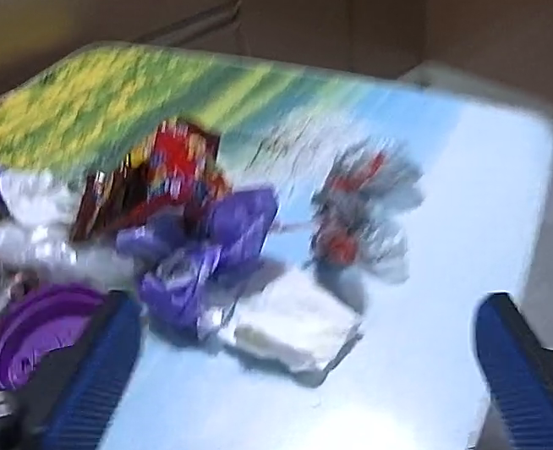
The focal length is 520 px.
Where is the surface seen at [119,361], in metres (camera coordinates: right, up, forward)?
(-0.032, -0.028, 0.100)

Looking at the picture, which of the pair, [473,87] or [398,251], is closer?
[398,251]

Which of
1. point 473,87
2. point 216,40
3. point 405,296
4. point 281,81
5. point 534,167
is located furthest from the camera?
point 473,87

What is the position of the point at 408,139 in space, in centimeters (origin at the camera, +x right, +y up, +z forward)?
(10.7, 6.8, 40.7)

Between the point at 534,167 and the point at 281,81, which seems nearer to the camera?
the point at 534,167

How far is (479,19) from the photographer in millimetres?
1132

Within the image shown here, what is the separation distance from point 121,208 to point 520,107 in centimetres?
115.2

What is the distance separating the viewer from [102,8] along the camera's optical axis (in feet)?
2.206

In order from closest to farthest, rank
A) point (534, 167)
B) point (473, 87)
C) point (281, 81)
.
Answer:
point (534, 167)
point (281, 81)
point (473, 87)

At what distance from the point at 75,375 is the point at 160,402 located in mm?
188

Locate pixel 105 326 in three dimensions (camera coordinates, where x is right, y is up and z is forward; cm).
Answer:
(-3.4, -2.0, 9.8)

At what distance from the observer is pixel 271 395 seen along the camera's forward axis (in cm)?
25.5

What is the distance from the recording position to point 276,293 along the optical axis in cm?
29.8

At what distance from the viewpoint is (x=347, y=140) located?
1.361 ft

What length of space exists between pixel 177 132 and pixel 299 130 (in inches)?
5.54

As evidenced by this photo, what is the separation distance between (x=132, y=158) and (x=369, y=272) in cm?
16.7

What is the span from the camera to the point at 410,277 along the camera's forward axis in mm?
301

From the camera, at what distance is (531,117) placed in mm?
406

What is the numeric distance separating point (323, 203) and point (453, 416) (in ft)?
0.528

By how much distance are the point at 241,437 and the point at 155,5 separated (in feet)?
2.221

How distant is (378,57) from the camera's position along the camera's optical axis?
1.182 metres

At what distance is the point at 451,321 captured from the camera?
273mm
